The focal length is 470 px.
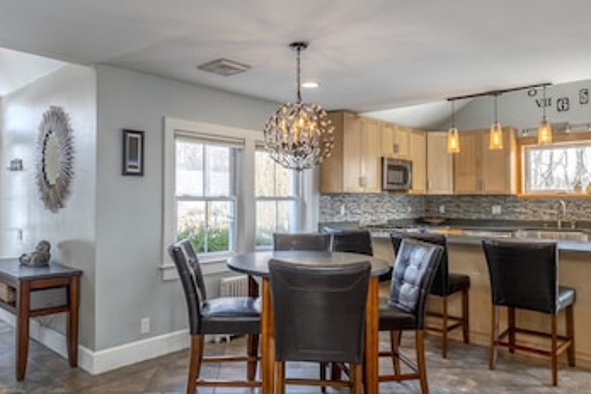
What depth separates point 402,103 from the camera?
5.07 metres

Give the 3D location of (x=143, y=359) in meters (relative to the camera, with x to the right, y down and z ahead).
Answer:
(-1.20, 1.28, 3.61)

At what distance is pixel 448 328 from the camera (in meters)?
3.87

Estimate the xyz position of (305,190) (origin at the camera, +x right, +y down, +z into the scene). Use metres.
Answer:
(0.10, -0.07, 5.23)

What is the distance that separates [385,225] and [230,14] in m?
4.43

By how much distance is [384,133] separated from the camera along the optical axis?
5.91 meters

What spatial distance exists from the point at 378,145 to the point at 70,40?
12.3 ft

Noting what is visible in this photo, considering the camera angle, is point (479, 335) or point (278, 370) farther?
point (479, 335)

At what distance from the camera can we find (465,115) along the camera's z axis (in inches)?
277

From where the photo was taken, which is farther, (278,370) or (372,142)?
(372,142)

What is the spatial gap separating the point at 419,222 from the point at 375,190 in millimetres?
1941

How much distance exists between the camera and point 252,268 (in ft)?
8.68

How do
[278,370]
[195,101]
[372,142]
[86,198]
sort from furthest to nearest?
1. [372,142]
2. [195,101]
3. [86,198]
4. [278,370]

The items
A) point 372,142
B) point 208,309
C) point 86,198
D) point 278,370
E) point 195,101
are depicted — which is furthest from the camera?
point 372,142

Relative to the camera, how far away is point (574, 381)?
3.34 metres

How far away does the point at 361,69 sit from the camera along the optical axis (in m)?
3.69

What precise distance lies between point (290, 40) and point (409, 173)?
145 inches

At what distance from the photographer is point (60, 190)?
3746 millimetres

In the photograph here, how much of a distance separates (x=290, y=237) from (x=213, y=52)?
156 cm

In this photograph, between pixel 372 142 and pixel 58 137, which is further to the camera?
pixel 372 142

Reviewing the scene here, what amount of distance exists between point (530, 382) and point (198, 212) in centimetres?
291

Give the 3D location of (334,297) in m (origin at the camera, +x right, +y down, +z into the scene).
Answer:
(0.18, 0.47, 2.19)

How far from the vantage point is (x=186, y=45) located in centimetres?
307
